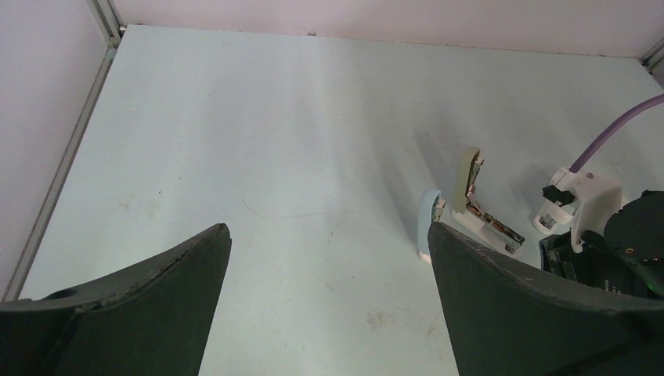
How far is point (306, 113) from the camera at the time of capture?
1.812 ft

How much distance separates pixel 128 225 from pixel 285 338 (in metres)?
0.242

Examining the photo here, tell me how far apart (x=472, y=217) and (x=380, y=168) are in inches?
5.79

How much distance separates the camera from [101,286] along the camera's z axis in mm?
80

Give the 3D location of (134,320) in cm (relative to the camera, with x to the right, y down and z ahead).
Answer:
(-4.6, 3.0, 7.7)

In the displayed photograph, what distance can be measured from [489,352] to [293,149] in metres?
0.444

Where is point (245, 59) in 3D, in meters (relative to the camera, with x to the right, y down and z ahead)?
(-0.160, -0.231, 0.602)

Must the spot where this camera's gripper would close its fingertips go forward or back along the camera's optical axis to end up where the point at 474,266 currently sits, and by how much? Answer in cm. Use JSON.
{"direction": "back", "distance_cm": 4.9}

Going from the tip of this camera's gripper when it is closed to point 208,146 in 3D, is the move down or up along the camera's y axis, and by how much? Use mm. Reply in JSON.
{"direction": "up", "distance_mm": 81}

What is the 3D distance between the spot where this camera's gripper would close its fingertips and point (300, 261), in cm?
28.4

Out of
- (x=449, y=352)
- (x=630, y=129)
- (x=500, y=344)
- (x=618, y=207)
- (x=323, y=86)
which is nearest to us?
(x=500, y=344)

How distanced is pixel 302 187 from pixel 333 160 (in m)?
0.068

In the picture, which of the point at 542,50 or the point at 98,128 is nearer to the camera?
the point at 98,128

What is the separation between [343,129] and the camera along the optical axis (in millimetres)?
545

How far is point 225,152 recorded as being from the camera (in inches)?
19.40

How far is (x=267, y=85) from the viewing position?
0.575 metres

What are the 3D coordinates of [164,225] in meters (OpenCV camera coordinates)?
(-0.215, 0.047, 0.424)

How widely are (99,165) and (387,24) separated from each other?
0.561 meters

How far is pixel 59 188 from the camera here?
0.461 metres

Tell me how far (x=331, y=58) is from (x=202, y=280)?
58.9 cm

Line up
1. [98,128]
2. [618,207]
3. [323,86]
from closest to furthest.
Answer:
[618,207], [98,128], [323,86]

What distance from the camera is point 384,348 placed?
1.254 ft

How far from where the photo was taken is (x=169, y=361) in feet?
0.307

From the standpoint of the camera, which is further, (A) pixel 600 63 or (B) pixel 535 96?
(A) pixel 600 63

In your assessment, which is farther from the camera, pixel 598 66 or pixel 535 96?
pixel 598 66

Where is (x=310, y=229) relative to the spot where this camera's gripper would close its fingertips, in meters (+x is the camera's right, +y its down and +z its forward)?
(-0.029, 0.036, 0.296)

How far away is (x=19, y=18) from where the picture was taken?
1.405 ft
